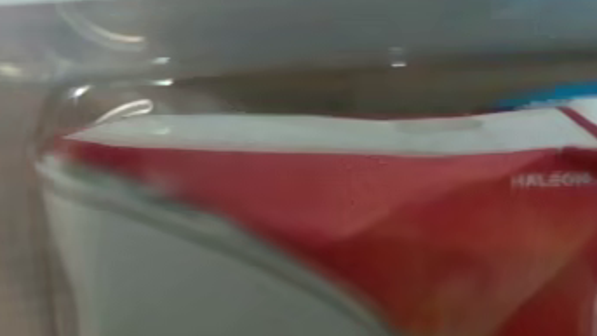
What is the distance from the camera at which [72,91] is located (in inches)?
5.66

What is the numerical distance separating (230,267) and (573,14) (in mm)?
123

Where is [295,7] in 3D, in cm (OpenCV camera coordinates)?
(-0.1, -4.0, 14.3)

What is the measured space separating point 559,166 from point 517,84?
85 mm

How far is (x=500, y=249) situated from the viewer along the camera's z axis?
2.51 inches

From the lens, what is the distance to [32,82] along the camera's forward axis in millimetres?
144

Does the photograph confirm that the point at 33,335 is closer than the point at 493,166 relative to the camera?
No

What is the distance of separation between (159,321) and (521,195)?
0.044 m

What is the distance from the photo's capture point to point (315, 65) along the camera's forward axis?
14.4 centimetres

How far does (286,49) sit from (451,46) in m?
0.042

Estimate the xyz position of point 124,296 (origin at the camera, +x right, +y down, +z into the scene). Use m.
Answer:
(-0.019, 0.014, 0.064)

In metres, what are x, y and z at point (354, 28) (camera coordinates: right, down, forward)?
(0.014, -0.035, 0.144)

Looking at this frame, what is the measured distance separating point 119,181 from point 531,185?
47 millimetres

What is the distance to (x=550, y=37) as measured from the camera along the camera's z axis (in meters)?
0.143

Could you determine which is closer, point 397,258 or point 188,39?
point 397,258

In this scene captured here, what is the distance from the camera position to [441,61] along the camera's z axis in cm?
14.4

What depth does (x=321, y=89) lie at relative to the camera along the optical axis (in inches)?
5.66

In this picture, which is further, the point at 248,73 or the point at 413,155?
the point at 248,73

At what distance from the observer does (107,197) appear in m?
0.064

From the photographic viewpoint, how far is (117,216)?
0.064 m
